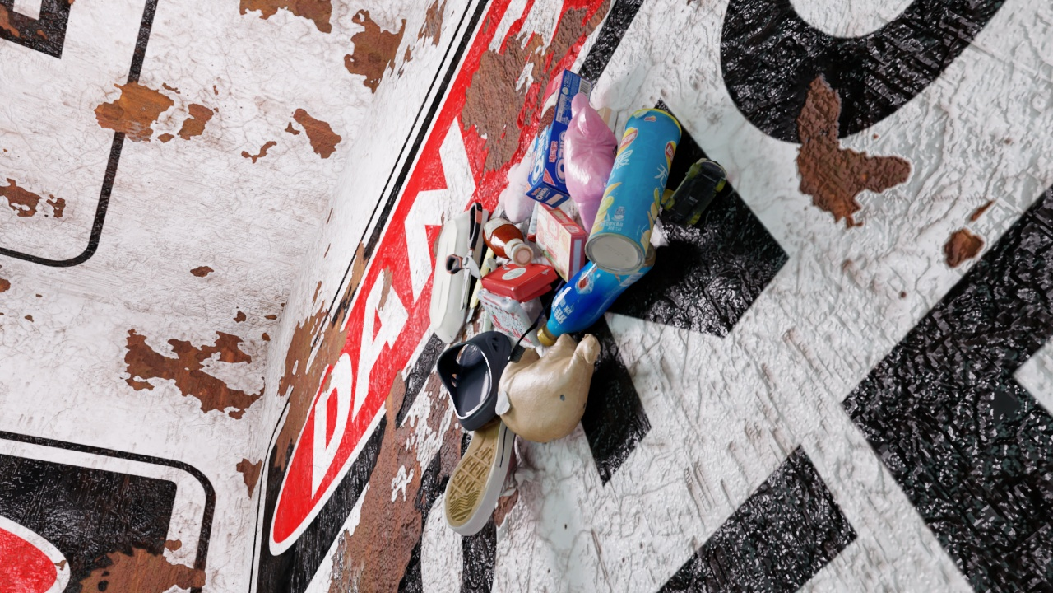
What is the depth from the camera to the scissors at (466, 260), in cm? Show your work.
Edge pixels: (480, 204), (467, 306)
Actual size across the line of sight ~ 18.4 cm
Apparent size = sqrt((480 - 467)**2 + (306 - 204)**2) = 103 px
Focal length ~ 750 px
Distance = focal length * actual size / apparent size = 750 * 18.4 / 103 = 134.0 cm
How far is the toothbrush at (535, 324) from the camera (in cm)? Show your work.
Edge pixels: (554, 294), (510, 361)
Actual size across the line of sight ~ 11.4 cm
Apparent size = sqrt((554 - 510)**2 + (361 - 294)**2) = 80 px
Distance = focal length * actual size / apparent size = 750 * 11.4 / 80 = 106.9 cm
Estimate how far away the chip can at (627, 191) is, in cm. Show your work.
Edge pixels: (660, 109), (609, 272)
Actual size across the line of sight ~ 20.3 cm
Apparent size = sqrt((660 - 609)**2 + (272 - 109)**2) = 171 px
Distance = focal length * actual size / apparent size = 750 * 20.3 / 171 = 89.0 cm
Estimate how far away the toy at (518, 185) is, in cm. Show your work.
Edge pixels: (524, 155), (527, 220)
Actual size across the line of sight ~ 11.1 cm
Apparent size = sqrt((527 - 524)**2 + (220 - 155)**2) = 65 px
Distance = focal length * actual size / apparent size = 750 * 11.1 / 65 = 128.1 cm
